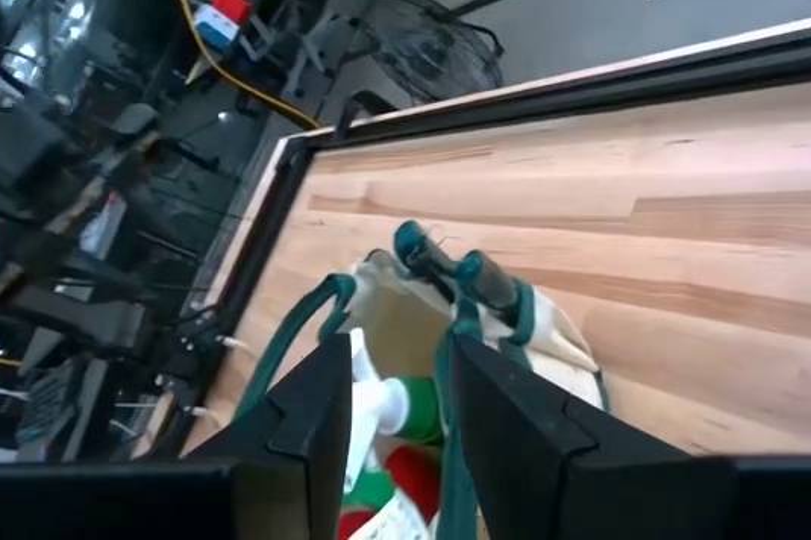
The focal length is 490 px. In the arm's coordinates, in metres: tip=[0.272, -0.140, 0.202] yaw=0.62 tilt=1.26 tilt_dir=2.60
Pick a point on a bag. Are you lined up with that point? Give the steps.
Bag: at (400, 331)
Where the gripper would land if lowered straight down: (770, 509)
Error right in the image ≈ -0.095 m
Error up in the image ≈ 0.090 m
Image right, in the arm's axes = (cos(yaw), sin(yaw)) = (cos(0.62), sin(0.62)) = (0.814, 0.581)
Image up, in the arm's axes = (-sin(yaw), cos(yaw)) = (-0.581, 0.814)
Move = error right × image right + error up × image up = -0.095 × (0.814, 0.581) + 0.090 × (-0.581, 0.814) = (-0.130, 0.018) m
Target = tip + move = (0.272, -0.140) + (-0.130, 0.018) = (0.142, -0.122) m
Distance to move = √((-0.130)² + 0.018²) = 0.131 m
Lined up (within 0.02 m)? 0.131 ≥ 0.02, so no
